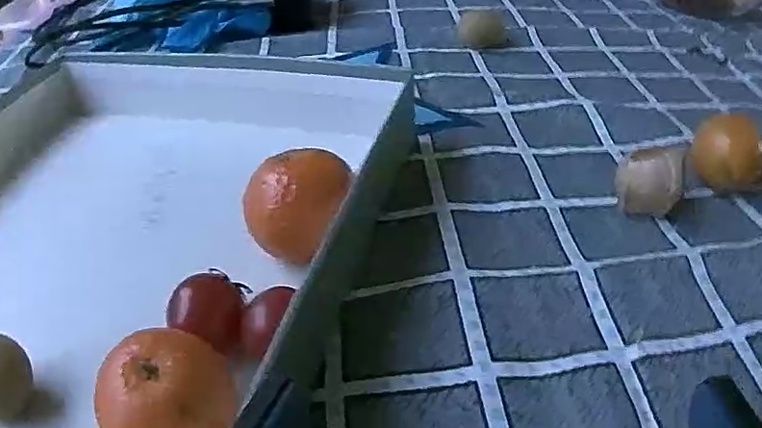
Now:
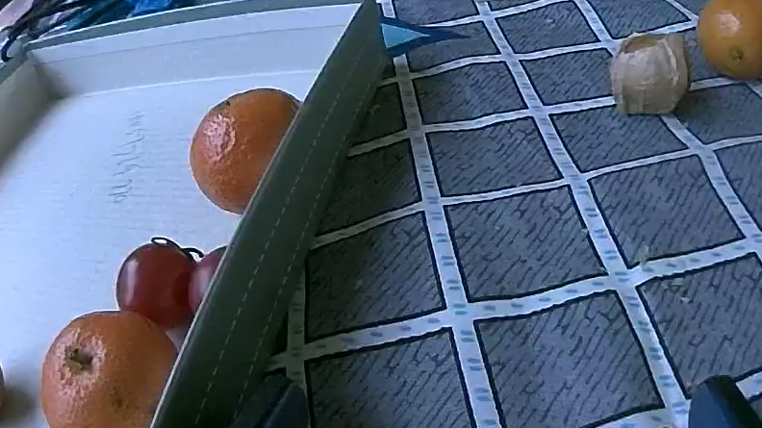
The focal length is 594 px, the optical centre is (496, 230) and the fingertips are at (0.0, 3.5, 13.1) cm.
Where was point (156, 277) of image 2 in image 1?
[209, 305]
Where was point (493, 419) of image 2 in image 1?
out of view
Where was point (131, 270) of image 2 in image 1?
[184, 296]
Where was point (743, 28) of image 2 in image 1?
[732, 148]
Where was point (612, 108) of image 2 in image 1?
[614, 207]
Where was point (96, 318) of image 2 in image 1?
[162, 334]
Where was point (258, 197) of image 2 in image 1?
[326, 251]
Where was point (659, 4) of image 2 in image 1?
[657, 116]
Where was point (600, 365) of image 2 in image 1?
[603, 423]
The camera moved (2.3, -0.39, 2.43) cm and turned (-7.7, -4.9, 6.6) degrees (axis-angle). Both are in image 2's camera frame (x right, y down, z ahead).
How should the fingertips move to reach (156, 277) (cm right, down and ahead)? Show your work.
In image 1: (209, 305)
Lens distortion: too large to triangulate
Depth ≈ 13.4 cm
Right of the camera ≈ -8.7 cm
Down from the camera ≈ 1.2 cm
From the fingertips = (right, down, depth) − fingertips = (-8.7, 1.2, 13.4) − (0.0, 3.5, 13.1) = (-8.7, -2.3, 0.3) cm
Between the fingers? no
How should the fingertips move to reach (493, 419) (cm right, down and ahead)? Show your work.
In image 1: out of view, so can't triangulate
Depth ≈ 12.6 cm
Right of the camera ≈ -0.1 cm
Down from the camera ≈ 4.2 cm
From the fingertips = (right, down, depth) − fingertips = (-0.1, 4.2, 12.6) − (0.0, 3.5, 13.1) = (-0.1, 0.7, -0.5) cm
Between the fingers? yes
